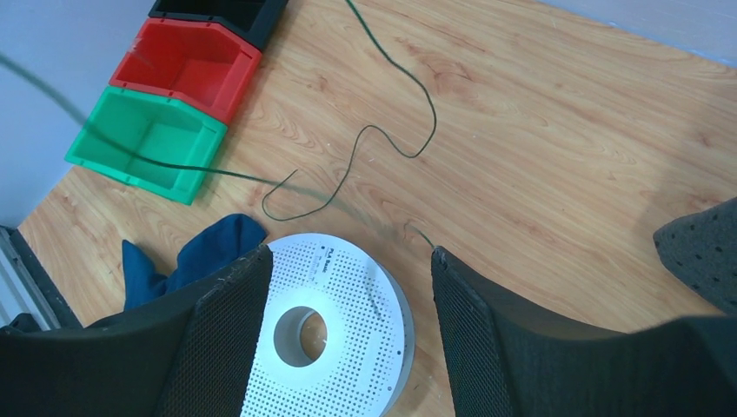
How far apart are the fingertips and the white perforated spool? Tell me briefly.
21.9 cm, roughly.
